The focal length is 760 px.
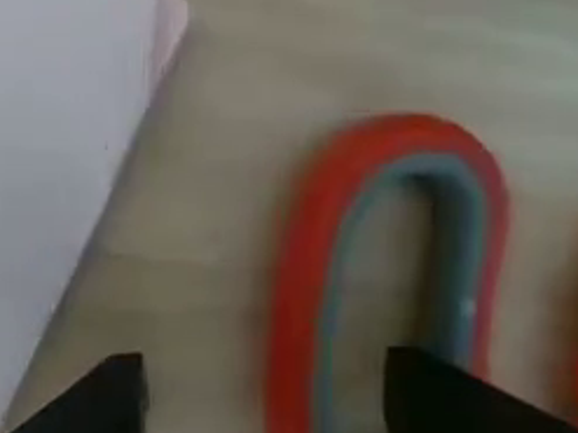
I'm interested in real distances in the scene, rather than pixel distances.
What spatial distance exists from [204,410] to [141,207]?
33 mm

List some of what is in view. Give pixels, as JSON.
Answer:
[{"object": "red-handled scissors", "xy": [406, 340]}]

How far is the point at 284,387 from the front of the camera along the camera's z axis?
10.8 cm

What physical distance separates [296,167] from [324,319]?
2.2 centimetres

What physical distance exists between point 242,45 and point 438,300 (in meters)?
0.046

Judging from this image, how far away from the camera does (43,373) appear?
0.104m

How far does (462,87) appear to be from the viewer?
0.379ft

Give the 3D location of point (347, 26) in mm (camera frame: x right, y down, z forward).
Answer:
(8, -26, 108)

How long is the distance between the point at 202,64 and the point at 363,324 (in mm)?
45

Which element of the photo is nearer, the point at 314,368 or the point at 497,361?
the point at 314,368

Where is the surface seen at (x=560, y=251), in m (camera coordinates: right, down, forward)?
(0.042, 0.006, 0.126)

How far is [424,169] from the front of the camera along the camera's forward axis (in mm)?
107

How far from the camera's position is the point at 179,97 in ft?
0.337

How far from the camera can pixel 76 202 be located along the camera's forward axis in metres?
0.101

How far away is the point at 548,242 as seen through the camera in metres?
0.125

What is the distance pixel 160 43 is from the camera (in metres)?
0.100

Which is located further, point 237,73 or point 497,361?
point 497,361
